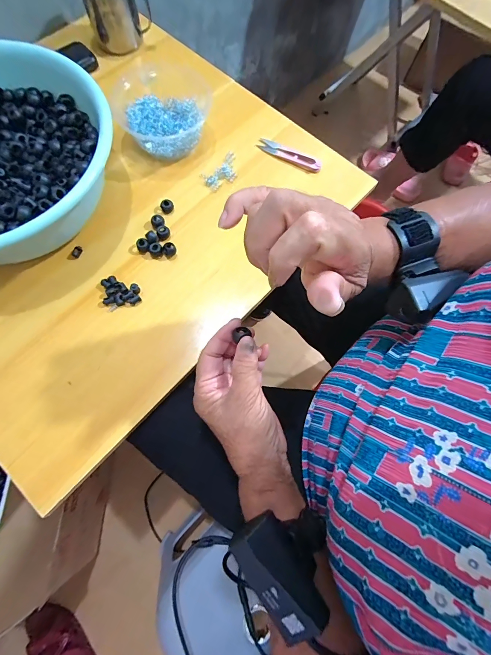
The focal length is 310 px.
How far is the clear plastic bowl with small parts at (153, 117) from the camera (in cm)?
45.4
